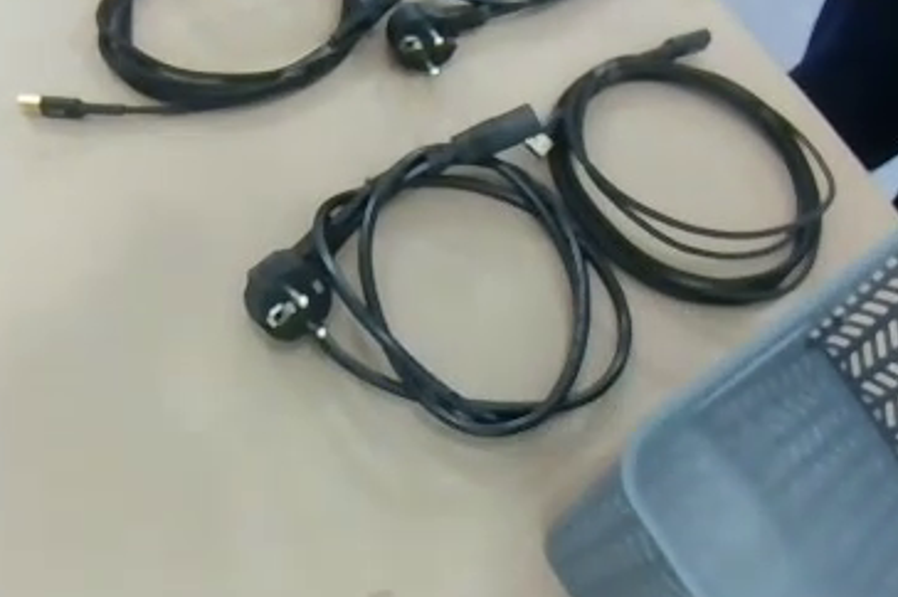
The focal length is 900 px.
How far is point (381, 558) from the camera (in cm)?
39.5
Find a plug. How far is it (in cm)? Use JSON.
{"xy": [287, 287], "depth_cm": 39.4}
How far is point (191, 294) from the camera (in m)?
0.427
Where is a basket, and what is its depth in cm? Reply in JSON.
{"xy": [857, 571], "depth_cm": 41.1}
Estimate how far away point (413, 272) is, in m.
0.442
